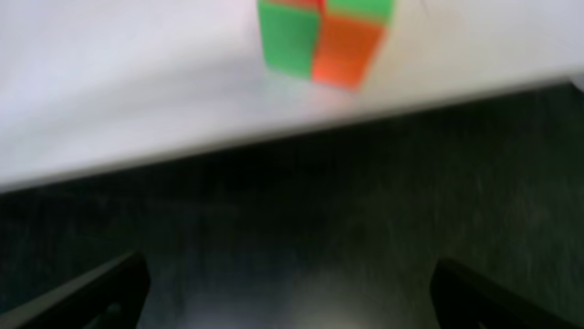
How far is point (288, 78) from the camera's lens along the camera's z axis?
0.540ft

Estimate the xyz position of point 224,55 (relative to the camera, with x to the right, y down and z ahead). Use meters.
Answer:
(-0.037, -0.063, 0.166)

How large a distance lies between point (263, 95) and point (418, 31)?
9.8cm

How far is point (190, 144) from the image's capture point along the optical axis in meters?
0.158

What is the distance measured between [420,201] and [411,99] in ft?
0.349

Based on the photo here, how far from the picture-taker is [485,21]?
0.574 ft

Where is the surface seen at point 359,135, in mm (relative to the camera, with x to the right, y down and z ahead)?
(58, -26, 249)

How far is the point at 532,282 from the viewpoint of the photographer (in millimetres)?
226

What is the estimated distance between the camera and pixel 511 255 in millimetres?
231

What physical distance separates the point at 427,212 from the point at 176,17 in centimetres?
22.3

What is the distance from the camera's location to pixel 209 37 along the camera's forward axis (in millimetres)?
168

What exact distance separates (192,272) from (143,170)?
9.0 centimetres

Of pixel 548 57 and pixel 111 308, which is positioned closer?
pixel 111 308

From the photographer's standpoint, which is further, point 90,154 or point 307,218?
point 307,218

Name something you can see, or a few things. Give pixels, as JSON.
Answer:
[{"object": "cube", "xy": [326, 37]}]

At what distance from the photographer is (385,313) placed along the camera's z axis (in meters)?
0.220

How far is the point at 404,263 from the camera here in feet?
0.748

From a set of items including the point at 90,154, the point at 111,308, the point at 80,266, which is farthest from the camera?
the point at 80,266
